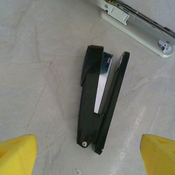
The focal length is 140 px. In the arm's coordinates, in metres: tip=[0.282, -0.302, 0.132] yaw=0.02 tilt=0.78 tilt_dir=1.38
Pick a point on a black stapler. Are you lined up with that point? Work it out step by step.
Black stapler: pixel (100, 98)
Where the gripper would land if lowered straight down: (71, 136)
Offset right in the image ≈ 0.039 m
Offset up in the image ≈ 0.053 m
Image right, in the arm's axes = (cos(yaw), sin(yaw)) = (cos(0.02), sin(0.02)) = (1.000, 0.020)
Image up, in the arm's axes = (-sin(yaw), cos(yaw)) = (-0.020, 1.000)
Move = offset right × image right + offset up × image up = 0.039 × (1.000, 0.020) + 0.053 × (-0.020, 1.000) = (0.038, 0.054) m
Goal = tip + move = (0.282, -0.302) + (0.038, 0.054) = (0.320, -0.248) m
Distance to move = √(0.038² + 0.054²) = 0.066 m
Lined up (within 0.02 m)? 0.066 ≥ 0.02, so no
